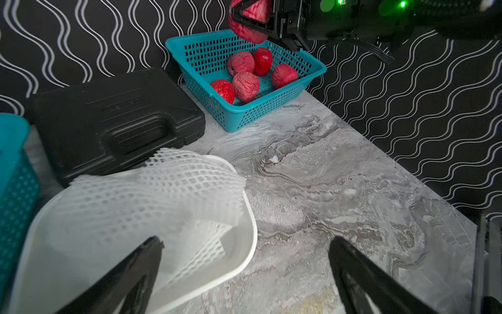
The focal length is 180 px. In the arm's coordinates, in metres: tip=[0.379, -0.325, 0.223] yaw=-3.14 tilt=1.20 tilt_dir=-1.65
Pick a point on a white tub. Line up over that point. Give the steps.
White tub: at (253, 231)
Where the gripper would land: (216, 287)
Offset right in the picture: about 0.037 m
Offset up in the picture: about 0.052 m
Picture right, in the arm's axes = (cos(yaw), sin(yaw)) = (cos(-3.14), sin(-3.14)) = (-1.000, -0.002)
Picture up, in the arm's axes = (-sin(yaw), cos(yaw)) = (0.002, -1.000)
Move = offset right * picture right + offset up * picture up = 0.037 * (-1.000, -0.002) + 0.052 * (0.002, -1.000) = (-0.037, -0.052) m
New position = tip + move = (0.379, -0.325) + (-0.037, -0.052) = (0.342, -0.377) m
Length of the move = sqrt((-0.037)^2 + (-0.052)^2) = 0.064 m
Lined up to begin with (within 0.02 m)? 0.064 >= 0.02, so no
